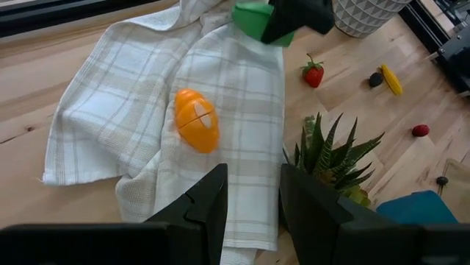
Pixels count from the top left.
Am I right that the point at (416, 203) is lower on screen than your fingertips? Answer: Yes.
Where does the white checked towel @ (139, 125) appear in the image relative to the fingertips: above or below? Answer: Above.
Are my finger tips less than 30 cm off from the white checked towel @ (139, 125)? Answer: Yes.
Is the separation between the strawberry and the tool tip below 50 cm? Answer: Yes.
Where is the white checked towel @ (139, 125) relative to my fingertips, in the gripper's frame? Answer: Left 11.5 cm; down 2.3 cm; forward 14.7 cm.
